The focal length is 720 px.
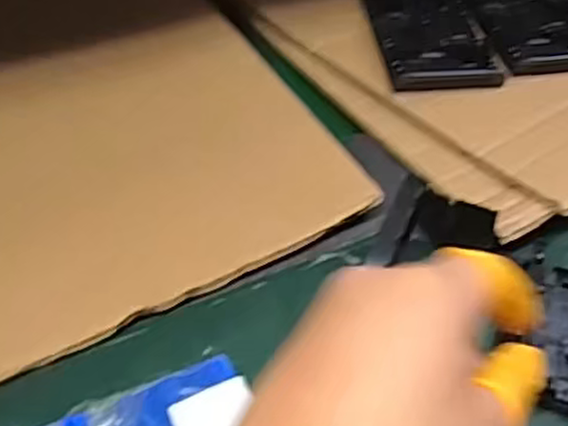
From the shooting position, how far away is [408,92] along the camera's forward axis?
0.463 metres

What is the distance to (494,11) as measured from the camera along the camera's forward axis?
0.533 m

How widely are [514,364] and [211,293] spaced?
0.586ft

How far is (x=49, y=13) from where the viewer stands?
81.0cm

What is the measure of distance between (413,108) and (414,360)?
0.290 meters

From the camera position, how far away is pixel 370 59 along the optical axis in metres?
0.493

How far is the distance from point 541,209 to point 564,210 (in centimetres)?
1.2

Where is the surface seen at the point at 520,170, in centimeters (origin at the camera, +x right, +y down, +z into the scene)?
(13.5, -2.4, 39.6)

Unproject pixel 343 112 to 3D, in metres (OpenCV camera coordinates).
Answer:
(0.039, -0.064, 0.463)

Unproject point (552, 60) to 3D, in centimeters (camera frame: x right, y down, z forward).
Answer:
(18.6, -10.6, 47.4)

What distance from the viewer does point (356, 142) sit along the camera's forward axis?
45.3 centimetres

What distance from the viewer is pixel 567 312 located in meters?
0.342

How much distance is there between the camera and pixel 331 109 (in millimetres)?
469

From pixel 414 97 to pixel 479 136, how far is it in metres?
0.057

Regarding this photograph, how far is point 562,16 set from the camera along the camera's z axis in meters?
0.528

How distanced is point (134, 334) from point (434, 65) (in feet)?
0.835

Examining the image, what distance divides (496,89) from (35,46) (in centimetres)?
51.1

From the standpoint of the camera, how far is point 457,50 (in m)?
0.487
